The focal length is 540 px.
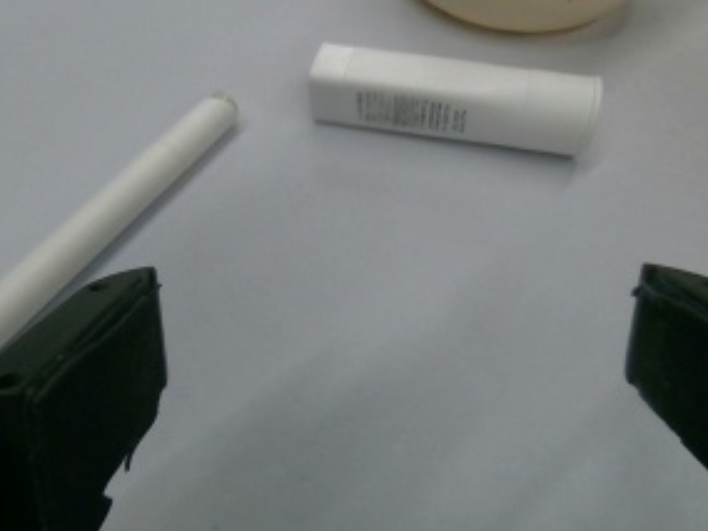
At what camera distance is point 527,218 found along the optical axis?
0.540 feet

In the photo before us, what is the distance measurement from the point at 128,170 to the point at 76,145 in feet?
0.119

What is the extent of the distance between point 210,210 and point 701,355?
0.132 metres

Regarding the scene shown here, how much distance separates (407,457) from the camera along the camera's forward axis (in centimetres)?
12.8

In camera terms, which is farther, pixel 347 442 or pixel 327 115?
pixel 327 115

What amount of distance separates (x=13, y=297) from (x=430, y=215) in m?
0.117

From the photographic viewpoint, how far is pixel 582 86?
0.529 feet

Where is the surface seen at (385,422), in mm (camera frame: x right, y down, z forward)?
(7, 38, 132)

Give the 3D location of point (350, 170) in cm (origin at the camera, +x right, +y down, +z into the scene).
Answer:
(-0.1, -3.1, 17.4)

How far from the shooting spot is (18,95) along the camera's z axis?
7.63 inches

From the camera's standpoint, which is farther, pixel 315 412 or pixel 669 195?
pixel 669 195

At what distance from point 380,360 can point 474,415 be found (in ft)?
0.088

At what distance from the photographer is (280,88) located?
0.642 ft

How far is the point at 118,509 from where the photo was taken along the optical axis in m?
0.121

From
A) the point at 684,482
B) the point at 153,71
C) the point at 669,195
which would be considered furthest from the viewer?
the point at 153,71

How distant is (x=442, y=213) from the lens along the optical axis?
0.165m

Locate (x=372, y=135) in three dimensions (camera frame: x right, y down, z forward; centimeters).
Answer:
(0.6, -4.4, 18.2)

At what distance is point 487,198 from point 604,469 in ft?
0.269

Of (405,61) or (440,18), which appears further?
(440,18)

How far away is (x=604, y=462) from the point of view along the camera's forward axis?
0.416 ft

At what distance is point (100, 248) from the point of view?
152 mm

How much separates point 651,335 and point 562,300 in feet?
0.225

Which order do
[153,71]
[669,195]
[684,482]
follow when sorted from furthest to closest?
[153,71] → [669,195] → [684,482]
